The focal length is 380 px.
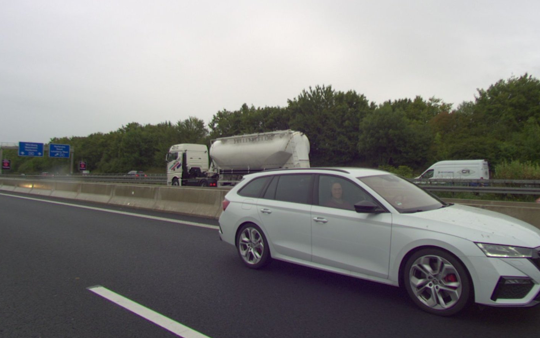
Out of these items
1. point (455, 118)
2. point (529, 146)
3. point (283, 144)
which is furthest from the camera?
point (455, 118)

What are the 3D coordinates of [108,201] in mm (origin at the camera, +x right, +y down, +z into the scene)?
(-6542, 1286, 15789)

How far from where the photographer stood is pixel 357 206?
4848mm

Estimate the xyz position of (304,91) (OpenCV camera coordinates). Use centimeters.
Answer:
(545, -1185, 5893)

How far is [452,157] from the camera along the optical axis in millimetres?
42618

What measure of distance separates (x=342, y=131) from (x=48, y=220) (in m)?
44.7

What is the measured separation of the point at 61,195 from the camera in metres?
19.8

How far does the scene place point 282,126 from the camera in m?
64.5

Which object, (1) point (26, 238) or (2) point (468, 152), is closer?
(1) point (26, 238)

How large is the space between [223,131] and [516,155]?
49.3 meters

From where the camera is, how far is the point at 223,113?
258ft

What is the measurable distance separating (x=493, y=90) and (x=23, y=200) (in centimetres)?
4849

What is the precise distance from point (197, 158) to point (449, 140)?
1236 inches

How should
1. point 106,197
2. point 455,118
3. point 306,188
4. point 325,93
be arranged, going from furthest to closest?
point 325,93 > point 455,118 > point 106,197 > point 306,188

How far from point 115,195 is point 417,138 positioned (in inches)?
1489

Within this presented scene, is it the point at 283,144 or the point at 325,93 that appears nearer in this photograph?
the point at 283,144

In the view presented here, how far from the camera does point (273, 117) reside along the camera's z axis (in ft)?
217

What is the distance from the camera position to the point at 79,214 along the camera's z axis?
13227 mm

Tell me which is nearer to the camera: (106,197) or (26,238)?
(26,238)

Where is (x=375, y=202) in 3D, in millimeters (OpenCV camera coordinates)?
(1446, 447, 5127)

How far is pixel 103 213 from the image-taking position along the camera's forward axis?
13620mm

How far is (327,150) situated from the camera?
66.3 feet

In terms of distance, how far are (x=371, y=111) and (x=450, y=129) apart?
11.0 m
